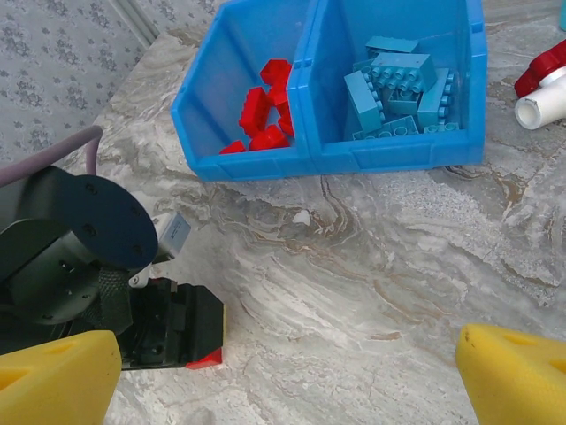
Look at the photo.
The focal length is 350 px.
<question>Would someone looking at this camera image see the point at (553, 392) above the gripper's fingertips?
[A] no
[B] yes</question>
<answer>A</answer>
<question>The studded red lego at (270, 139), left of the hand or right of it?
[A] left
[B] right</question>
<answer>A</answer>
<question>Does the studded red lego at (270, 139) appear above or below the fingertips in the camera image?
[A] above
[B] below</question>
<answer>A</answer>
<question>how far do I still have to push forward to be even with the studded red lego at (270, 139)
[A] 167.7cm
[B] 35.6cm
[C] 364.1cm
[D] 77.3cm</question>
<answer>B</answer>
